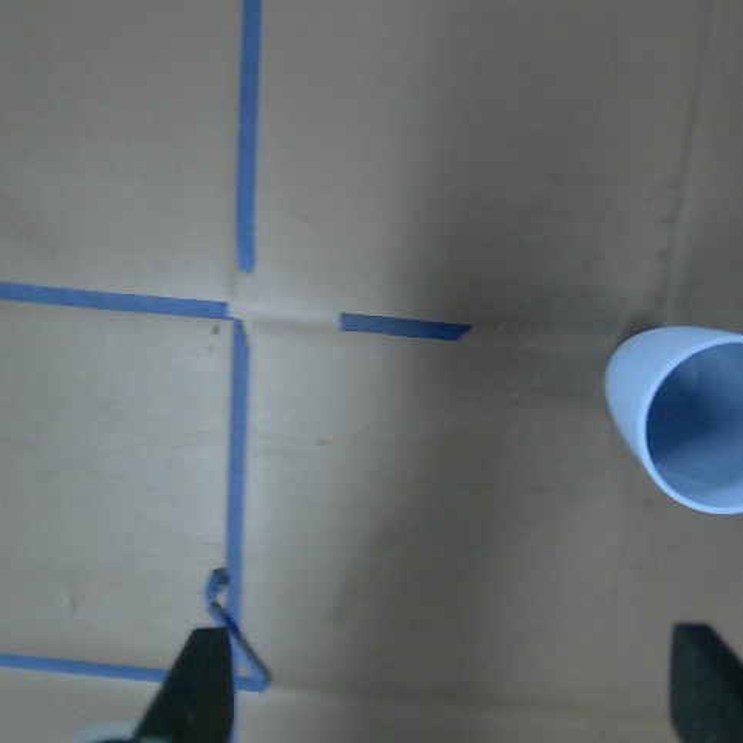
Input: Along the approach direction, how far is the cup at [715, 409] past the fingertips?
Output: About 9 inches.
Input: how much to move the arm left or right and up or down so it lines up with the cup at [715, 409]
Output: 6 inches to the right and 1 inch up.
